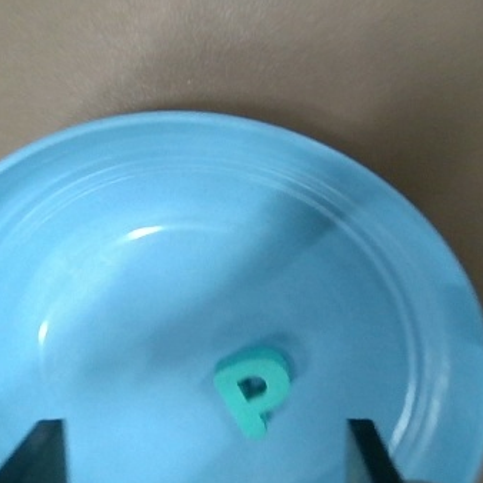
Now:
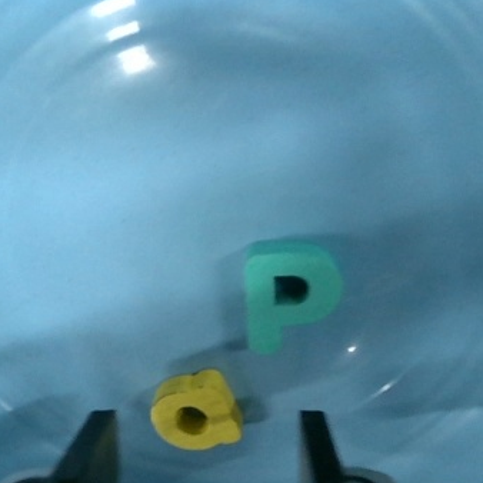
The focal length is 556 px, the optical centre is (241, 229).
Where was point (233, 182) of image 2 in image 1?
[183, 329]
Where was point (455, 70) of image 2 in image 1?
[285, 210]
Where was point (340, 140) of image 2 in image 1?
[239, 277]
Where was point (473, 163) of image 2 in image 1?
[332, 259]
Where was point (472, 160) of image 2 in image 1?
[330, 257]
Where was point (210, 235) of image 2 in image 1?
[185, 369]
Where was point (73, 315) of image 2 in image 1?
[119, 456]
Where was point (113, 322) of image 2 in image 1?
[148, 451]
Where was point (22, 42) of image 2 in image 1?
[17, 298]
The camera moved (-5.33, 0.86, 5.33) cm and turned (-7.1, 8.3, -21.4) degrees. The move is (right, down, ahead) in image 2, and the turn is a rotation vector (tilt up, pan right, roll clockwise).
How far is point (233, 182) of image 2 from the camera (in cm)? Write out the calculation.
Match in image 1: (183, 329)
Lens distortion: small
With the camera's turn undone = (183, 329) rotated by (7.1, -8.3, 21.4) degrees = (82, 219)
Parallax in x = 82 - 233 = -151 px
Pixels from centre = 82 - 241 = -159 px
Depth = (focal length * move right - pixels from centre * move ahead) / parallax = (556 * (-5.33) - (-159) * 5.33) / (-151) = (-2963.48 - (-847.47)) / (-151) = -2116.01 / (-151) = 14.0 cm
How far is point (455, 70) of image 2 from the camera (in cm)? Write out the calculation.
Match in image 1: (285, 210)
Lens distortion: small
With the camera's turn undone = (285, 210) rotated by (7.1, -8.3, 21.4) degrees = (223, 145)
Parallax in x = 223 - 455 = -232 px
Pixels from centre = 223 - 241 = -18 px
Depth = (focal length * move right - pixels from centre * move ahead) / parallax = (556 * (-5.33) - (-18) * 5.33) / (-232) = (-2963.48 - (-95.94)) / (-232) = -2867.54 / (-232) = 12.4 cm
